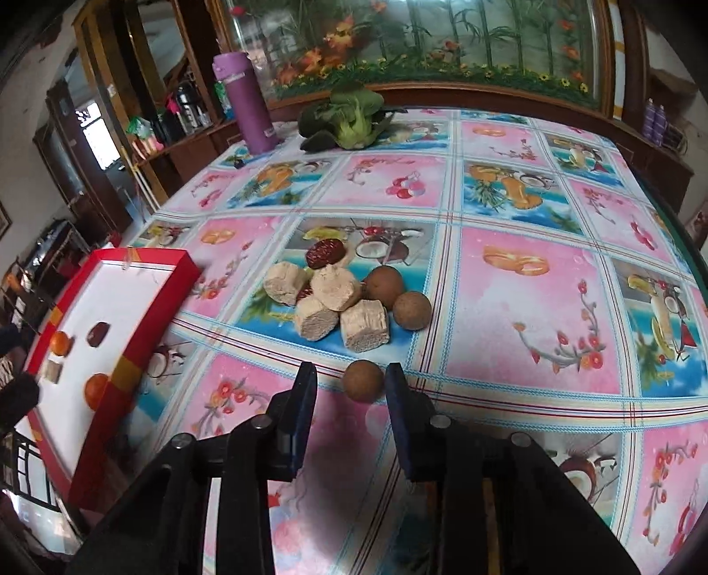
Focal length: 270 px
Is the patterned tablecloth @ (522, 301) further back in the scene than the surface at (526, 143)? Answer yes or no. No.
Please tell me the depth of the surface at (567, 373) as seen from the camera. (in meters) 0.117 m.
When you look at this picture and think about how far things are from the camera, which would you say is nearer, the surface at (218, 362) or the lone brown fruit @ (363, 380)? The lone brown fruit @ (363, 380).
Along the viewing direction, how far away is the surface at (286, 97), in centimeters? 107.9 cm.
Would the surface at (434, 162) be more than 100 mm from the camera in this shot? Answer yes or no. Yes.
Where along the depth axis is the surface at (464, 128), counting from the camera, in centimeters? 34.7 cm.
